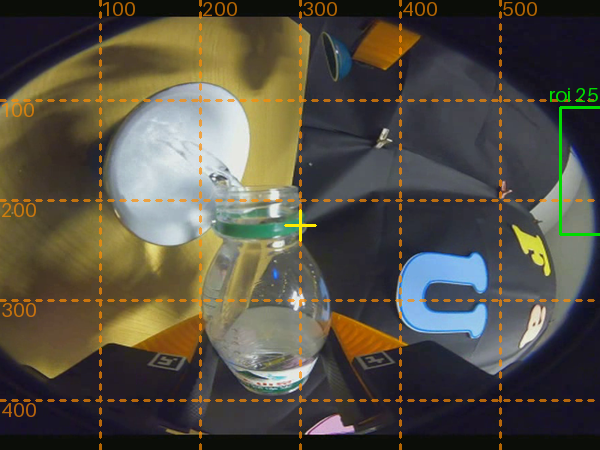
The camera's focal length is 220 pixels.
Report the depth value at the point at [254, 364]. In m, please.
Close to 0.086 meters.

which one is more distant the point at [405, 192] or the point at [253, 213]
That's the point at [405, 192].

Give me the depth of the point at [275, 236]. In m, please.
Roughly 0.081 meters from the viewpoint.

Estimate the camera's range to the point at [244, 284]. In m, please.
It's roughly 0.082 meters from the lens.

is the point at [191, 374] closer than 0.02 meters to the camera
No

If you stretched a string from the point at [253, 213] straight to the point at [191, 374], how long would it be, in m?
My estimate is 0.078 meters.

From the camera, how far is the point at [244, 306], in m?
Around 0.082 meters.

